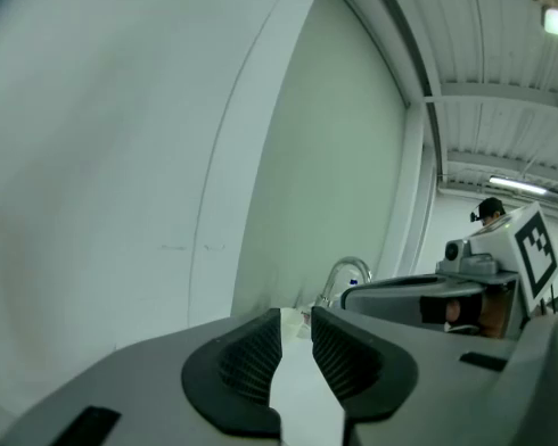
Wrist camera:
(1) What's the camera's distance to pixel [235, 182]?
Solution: 31.1 cm
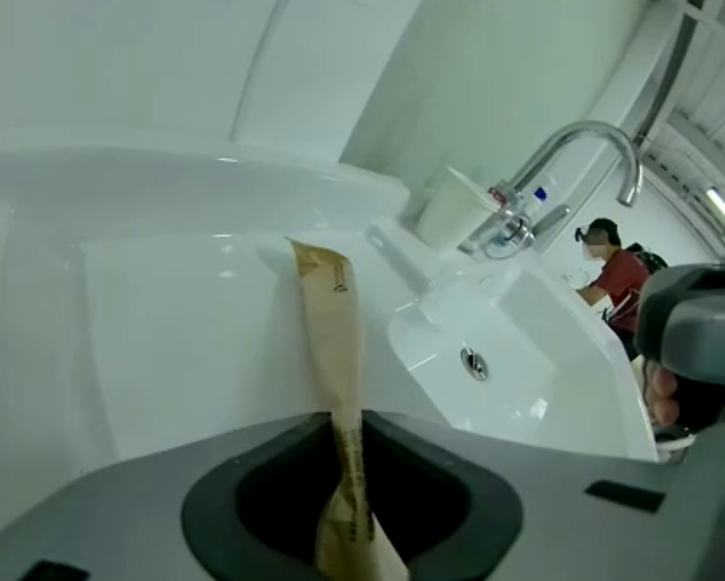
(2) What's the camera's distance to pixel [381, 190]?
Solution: 23.2 cm
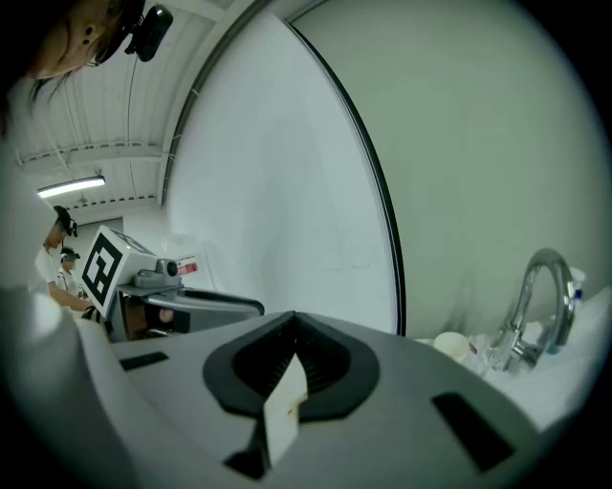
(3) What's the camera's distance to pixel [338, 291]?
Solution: 35.4 cm
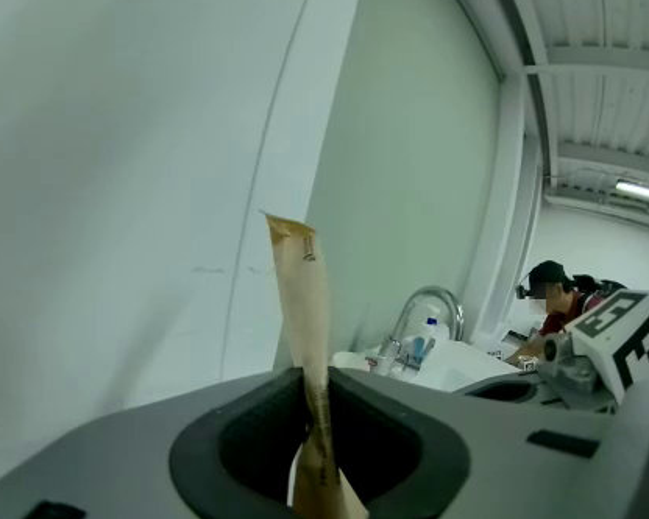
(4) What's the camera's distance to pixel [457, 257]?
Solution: 122.0 cm
